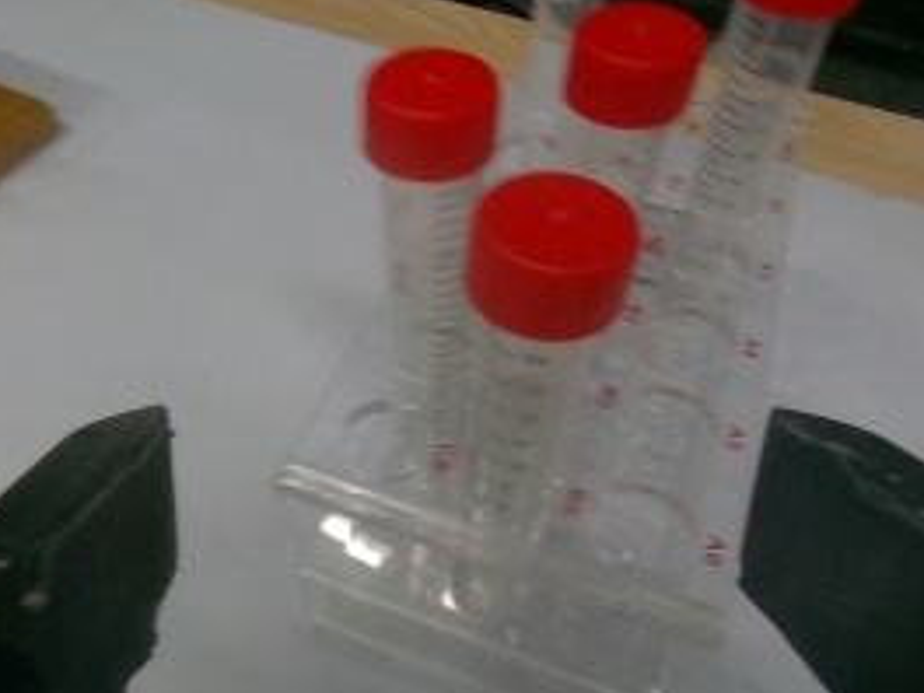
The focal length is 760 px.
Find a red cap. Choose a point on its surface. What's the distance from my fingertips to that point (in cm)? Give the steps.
Where the fingertips would meet: at (444, 453), depth ≈ 11.2 cm
Red cap: at (551, 250), depth ≈ 8.9 cm
Forward = object depth - fingertip depth = 8.9 - 11.2 = -2.3 cm
Right of the fingertips ≈ 1.1 cm
Down from the fingertips ≈ -2.5 cm
Distance = √(forward² + right² + down²) = √((-2.3)² + 1.1² + (-2.5)²) = 3.6 cm
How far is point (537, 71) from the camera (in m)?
0.198
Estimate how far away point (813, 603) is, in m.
0.081
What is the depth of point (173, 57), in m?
0.365
